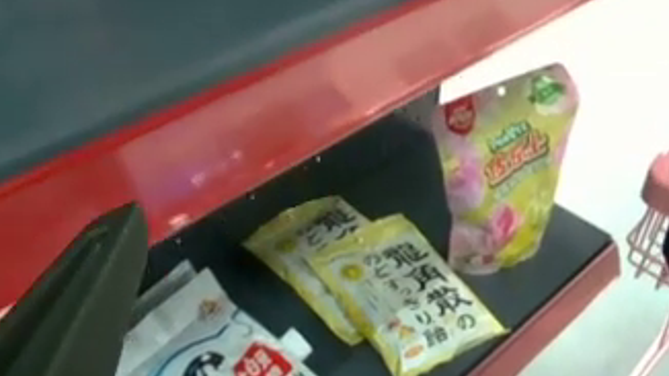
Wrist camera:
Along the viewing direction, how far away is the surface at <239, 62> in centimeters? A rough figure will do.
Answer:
26 cm
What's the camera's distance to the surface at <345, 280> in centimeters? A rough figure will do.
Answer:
69 cm
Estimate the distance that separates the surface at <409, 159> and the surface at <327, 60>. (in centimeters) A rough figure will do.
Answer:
59 cm
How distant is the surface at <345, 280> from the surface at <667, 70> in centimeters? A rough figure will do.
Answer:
191 cm
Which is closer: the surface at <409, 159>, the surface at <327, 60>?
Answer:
the surface at <327, 60>
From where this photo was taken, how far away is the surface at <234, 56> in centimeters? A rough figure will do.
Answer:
26 cm
